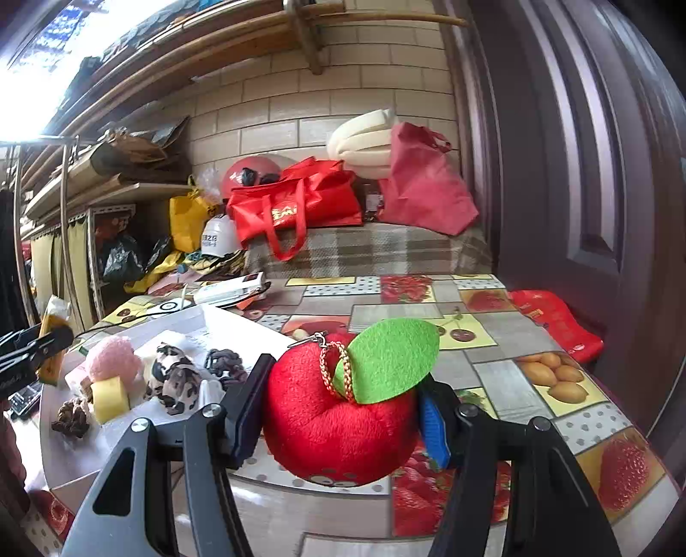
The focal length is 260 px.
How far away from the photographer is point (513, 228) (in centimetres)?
62.4

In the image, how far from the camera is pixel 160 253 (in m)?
0.85

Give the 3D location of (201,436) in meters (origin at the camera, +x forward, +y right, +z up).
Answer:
(0.059, -0.040, -0.041)

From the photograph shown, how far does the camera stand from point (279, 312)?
0.47 meters

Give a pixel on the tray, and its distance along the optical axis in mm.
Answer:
[223, 319], 352 mm

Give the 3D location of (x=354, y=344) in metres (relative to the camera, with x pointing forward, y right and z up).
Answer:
(0.093, 0.005, -0.019)

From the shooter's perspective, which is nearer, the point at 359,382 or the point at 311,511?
the point at 359,382

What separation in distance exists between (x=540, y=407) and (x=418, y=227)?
568 mm

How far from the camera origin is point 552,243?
0.58 meters

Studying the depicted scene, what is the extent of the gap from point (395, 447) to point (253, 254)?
2.547 feet

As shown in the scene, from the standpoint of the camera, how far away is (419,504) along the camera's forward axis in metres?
0.13

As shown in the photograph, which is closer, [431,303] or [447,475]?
[447,475]

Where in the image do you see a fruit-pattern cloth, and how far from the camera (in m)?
[493, 343], 0.313 m

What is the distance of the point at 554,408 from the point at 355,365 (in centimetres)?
23.9

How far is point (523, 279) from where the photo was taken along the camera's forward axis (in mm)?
658

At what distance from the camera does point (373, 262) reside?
72.6cm

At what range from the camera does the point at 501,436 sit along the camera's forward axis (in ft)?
0.20

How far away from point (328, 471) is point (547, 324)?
677mm

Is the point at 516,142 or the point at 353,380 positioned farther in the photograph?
the point at 516,142

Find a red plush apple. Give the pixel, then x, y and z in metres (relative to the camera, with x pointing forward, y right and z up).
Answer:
(339, 411), at (0.080, 0.000, -0.039)

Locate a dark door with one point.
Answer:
[600, 172]
